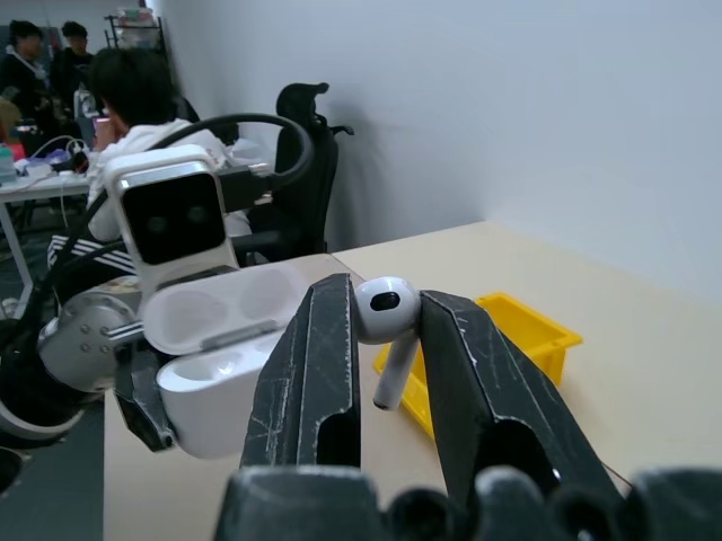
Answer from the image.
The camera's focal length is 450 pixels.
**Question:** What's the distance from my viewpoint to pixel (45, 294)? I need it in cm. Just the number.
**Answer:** 25.0

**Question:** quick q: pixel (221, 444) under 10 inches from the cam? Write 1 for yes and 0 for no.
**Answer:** 1

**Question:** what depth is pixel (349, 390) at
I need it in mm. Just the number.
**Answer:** 62

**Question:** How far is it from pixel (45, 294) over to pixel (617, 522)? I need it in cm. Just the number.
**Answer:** 28.8

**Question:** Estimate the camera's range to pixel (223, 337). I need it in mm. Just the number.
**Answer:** 154

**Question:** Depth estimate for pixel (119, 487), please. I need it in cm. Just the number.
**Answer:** 36.9

